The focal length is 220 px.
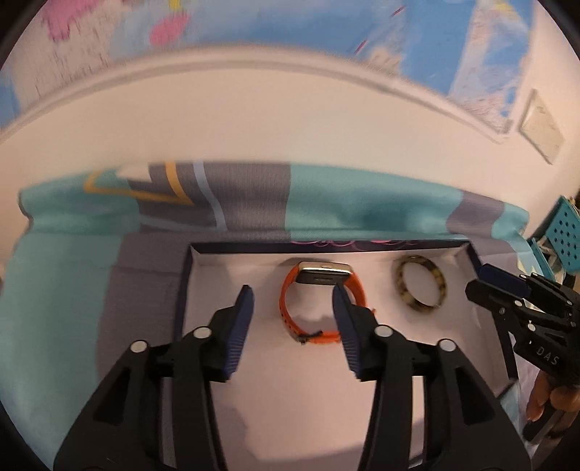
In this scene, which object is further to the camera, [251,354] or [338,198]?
[338,198]

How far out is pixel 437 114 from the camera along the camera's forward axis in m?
0.180

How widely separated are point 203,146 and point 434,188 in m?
0.279

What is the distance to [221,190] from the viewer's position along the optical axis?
8.13 inches

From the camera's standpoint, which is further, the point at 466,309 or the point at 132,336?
the point at 466,309

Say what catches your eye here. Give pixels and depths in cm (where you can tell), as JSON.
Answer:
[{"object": "teal perforated bin", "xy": [565, 236]}, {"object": "shallow white-lined box", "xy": [225, 275], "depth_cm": 17.1}, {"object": "tortoiseshell bangle", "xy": [420, 286]}]

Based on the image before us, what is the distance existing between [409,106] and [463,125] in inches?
3.61

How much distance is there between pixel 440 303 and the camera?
0.173 meters

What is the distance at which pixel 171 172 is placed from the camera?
0.187 meters

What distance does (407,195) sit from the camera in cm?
23.9

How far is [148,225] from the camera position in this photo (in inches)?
8.39

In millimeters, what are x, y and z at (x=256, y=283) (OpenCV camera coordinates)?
(-28, 40, 171)

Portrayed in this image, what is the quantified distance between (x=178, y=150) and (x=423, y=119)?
256 mm

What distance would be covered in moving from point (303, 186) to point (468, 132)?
0.747 ft

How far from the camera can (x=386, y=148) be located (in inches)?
8.41

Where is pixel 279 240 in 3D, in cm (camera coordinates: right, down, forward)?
(-0.9, 0.5, 16.9)

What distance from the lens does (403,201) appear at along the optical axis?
242 millimetres

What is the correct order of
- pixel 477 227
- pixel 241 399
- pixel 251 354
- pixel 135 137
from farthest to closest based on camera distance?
pixel 477 227
pixel 135 137
pixel 251 354
pixel 241 399
